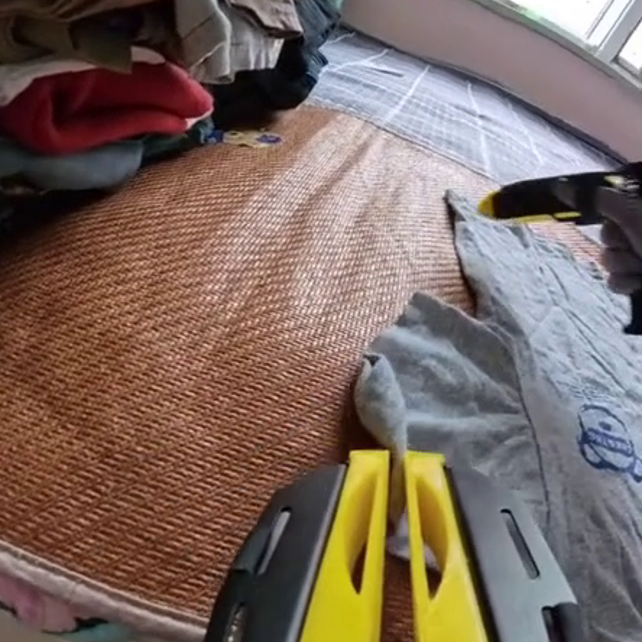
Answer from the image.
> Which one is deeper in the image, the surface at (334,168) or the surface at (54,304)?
The surface at (334,168).
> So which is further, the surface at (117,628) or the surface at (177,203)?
The surface at (177,203).
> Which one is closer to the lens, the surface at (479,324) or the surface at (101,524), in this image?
The surface at (101,524).
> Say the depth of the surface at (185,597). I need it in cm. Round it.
25 centimetres.
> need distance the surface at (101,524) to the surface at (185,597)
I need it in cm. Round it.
9 centimetres.
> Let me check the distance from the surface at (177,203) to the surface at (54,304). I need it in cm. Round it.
22 centimetres.
